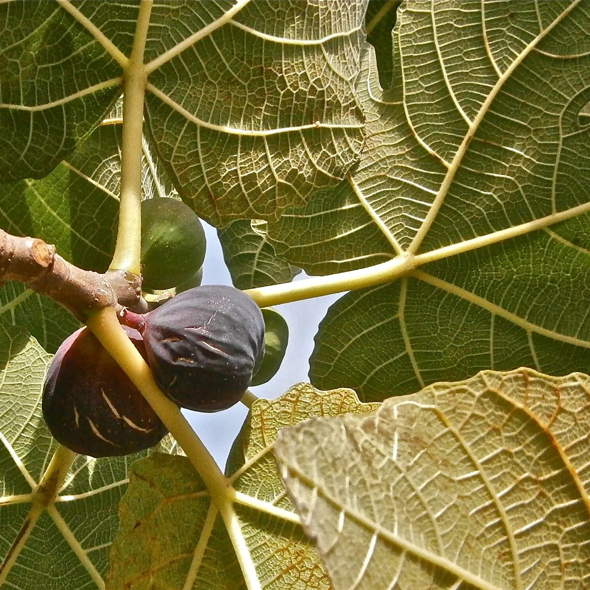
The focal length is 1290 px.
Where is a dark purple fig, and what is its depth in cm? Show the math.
Pixel: (97, 400)
Edges: (59, 346), (132, 451)
Span in the image = √((132 − 59)² + (451 − 346)²) = 128 px
Actual span ≈ 4.1 cm
Distance from the camera = focal length × actual span ÷ span in the image = 1290 × 4.1 ÷ 128 = 41.3 cm
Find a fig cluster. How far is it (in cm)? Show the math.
Pixel: (167, 340)
Edges: (70, 446), (219, 286)
Span in the image = √((219 − 70)² + (446 − 286)²) = 219 px
Actual span ≈ 7.0 cm
Distance from the camera = focal length × actual span ÷ span in the image = 1290 × 7.0 ÷ 219 = 41.2 cm
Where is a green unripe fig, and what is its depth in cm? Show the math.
Pixel: (169, 243)
Edges: (167, 197), (170, 287)
Span in the image = √((170 − 167)² + (287 − 197)²) = 90 px
Actual span ≈ 3.1 cm
Distance from the camera = focal length × actual span ÷ span in the image = 1290 × 3.1 ÷ 90 = 44.4 cm
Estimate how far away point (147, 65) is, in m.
0.444
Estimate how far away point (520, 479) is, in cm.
38.0
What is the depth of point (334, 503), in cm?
35.5
